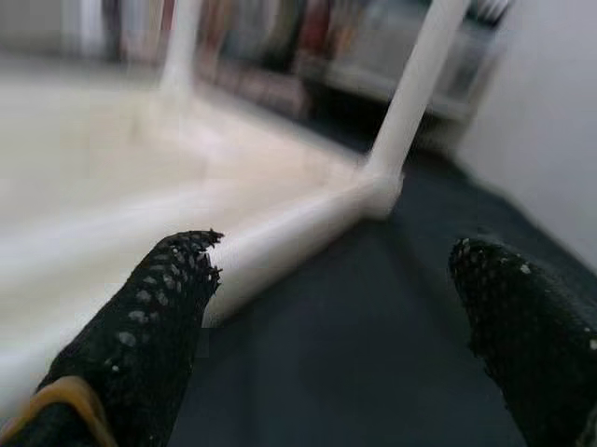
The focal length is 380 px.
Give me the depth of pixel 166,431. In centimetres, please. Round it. 7 cm.
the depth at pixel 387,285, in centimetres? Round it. 29 cm.
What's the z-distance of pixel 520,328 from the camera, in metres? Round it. 0.07 m.
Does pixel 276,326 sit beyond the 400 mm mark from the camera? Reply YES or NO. NO.
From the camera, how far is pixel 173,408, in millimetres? 73 mm.
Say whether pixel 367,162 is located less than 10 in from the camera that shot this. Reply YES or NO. NO.
